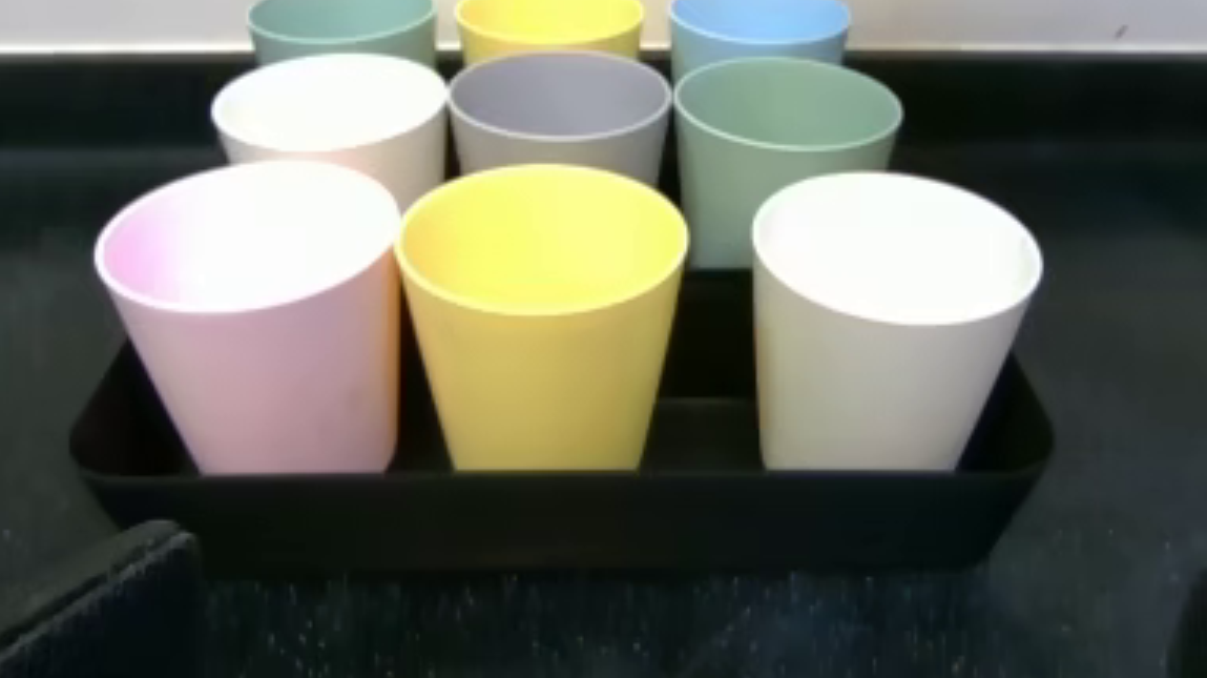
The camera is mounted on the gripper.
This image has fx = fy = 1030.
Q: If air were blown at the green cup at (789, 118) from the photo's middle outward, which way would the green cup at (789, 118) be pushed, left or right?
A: right
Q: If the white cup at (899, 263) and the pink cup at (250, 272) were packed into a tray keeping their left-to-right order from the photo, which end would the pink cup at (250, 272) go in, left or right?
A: left
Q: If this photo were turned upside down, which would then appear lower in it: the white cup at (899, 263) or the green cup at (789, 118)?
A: the green cup
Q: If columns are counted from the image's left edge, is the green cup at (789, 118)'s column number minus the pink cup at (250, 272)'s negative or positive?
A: positive
